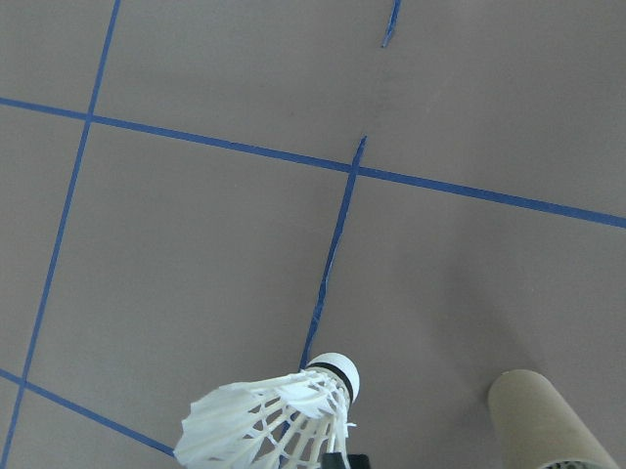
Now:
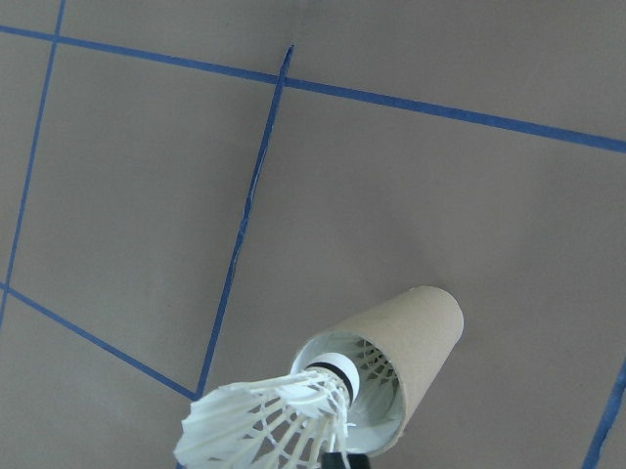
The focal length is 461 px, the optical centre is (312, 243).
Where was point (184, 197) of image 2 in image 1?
[247, 283]
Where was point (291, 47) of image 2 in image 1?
[365, 138]
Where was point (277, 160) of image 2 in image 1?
[353, 247]
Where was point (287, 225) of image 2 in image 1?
[367, 311]
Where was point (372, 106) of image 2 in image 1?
[452, 196]
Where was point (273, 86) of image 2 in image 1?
[346, 174]
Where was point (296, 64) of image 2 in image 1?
[371, 155]
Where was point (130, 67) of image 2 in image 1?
[181, 150]
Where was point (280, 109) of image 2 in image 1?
[354, 197]
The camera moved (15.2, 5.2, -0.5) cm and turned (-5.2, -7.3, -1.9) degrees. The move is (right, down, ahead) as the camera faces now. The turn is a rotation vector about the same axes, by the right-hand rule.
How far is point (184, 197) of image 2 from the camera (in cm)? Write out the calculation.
In image 1: (247, 283)
Lens distortion: small
Without the rotation = (247, 283) rotated by (5.2, 7.3, 1.9) degrees = (306, 240)
Shift in x = 306 - 184 = 122 px
Pixels from centre = 306 - 312 = -6 px
Depth = (focal length · move right - pixels from centre · move ahead) / shift = (461 · 15.2 - (-6) · (-0.5)) / 122 = (7007.2 - 3) / 122 = 7004.2 / 122 = 57.4 cm
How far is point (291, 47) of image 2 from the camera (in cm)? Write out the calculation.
In image 1: (365, 138)
Lens distortion: small
Without the rotation = (365, 138) rotated by (5.2, 7.3, 1.9) degrees = (432, 93)
Shift in x = 432 - 291 = 141 px
Pixels from centre = 432 - 312 = 120 px
Depth = (focal length · move right - pixels from centre · move ahead) / shift = (461 · 15.2 - 120 · (-0.5)) / 141 = (7007.2 - (-60)) / 141 = 7067.2 / 141 = 50.1 cm
